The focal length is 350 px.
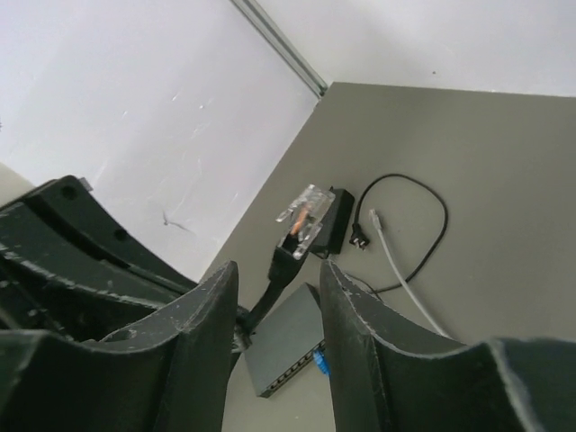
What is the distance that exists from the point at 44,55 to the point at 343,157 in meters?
0.544

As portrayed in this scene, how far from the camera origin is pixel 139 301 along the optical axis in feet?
0.510

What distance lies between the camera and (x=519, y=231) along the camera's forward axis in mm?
416

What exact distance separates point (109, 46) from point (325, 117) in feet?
1.440

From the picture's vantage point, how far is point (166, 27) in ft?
2.153

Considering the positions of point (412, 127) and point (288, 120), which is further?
point (288, 120)

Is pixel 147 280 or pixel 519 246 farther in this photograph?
pixel 519 246

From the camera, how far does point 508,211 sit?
1.427ft

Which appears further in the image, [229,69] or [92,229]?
[229,69]

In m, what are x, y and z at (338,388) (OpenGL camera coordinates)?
(0.013, -0.044, -0.092)

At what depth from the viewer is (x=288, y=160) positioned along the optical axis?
2.610 ft

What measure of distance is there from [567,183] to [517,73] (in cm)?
16.7

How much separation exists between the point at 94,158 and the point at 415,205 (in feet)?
1.945

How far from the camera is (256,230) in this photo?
29.58 inches

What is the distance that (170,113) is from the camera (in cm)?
71.8

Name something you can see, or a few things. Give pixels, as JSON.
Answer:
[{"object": "plug", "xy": [304, 219]}]

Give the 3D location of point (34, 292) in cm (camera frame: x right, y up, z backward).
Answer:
(-11.3, -3.3, -15.5)

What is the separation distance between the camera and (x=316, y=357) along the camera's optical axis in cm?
50.0
